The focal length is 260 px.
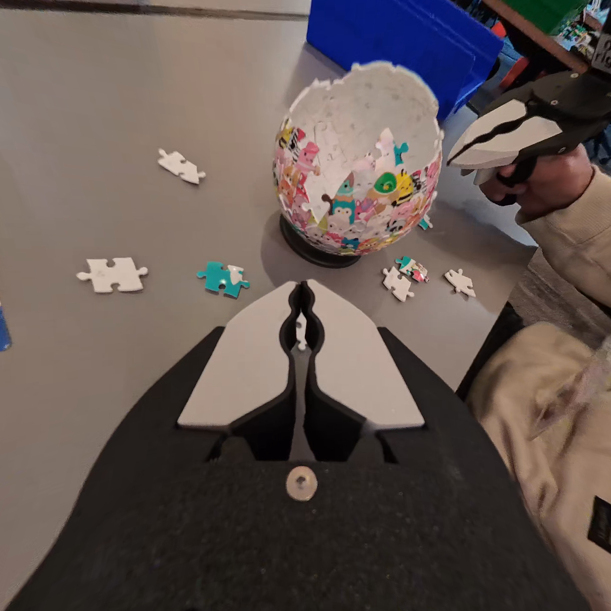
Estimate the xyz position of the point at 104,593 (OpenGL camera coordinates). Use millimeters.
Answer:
(-29, -42, -37)

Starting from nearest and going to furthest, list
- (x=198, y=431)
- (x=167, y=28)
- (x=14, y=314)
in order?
(x=198, y=431), (x=14, y=314), (x=167, y=28)

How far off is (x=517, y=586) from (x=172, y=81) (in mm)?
435

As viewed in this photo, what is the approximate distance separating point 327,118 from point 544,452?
0.34 meters

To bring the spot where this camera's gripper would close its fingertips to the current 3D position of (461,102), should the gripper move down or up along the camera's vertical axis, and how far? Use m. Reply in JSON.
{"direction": "up", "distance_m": 0.335}

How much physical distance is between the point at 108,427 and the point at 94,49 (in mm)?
389

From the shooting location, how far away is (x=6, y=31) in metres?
0.25

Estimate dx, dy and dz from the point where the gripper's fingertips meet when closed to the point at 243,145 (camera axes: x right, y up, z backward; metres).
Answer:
(-0.067, 0.167, -0.140)

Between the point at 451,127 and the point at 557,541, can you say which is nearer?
the point at 557,541

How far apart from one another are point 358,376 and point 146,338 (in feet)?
0.50

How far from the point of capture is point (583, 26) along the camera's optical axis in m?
1.64

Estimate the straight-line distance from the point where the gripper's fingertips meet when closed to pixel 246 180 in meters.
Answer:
0.18

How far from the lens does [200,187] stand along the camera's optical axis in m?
0.24

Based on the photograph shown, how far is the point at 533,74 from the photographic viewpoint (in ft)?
3.94

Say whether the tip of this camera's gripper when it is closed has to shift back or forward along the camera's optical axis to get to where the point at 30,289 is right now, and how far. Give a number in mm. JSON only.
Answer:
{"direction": "forward", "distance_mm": 19}

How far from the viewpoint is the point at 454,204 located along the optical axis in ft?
1.19

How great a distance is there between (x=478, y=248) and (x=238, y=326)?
0.35m

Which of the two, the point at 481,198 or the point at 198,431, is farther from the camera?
the point at 481,198

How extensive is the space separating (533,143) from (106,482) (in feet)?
1.19

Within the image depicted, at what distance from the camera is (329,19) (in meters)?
0.41

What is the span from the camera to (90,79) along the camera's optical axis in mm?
257

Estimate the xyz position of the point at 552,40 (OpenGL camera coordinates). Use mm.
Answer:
(1023, 1100, -1063)

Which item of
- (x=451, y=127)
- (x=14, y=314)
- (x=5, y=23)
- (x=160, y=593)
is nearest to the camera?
(x=160, y=593)

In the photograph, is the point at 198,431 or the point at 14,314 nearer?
the point at 198,431

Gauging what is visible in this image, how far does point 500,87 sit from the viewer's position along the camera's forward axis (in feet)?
9.57

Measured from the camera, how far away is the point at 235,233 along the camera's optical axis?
0.750ft

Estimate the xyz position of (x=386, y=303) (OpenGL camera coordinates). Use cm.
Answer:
(7.8, 0.2, -24.6)
